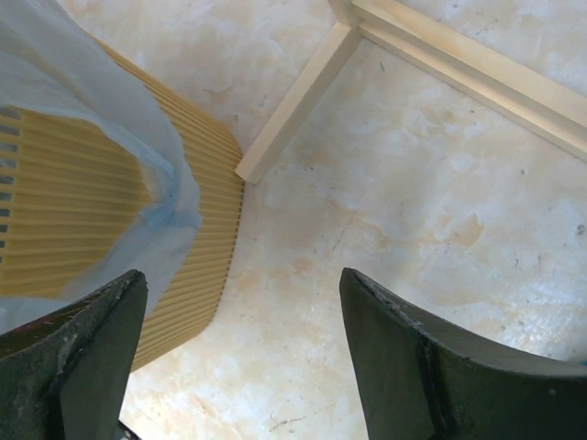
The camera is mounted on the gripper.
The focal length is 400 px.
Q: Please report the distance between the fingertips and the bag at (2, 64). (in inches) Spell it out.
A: four inches
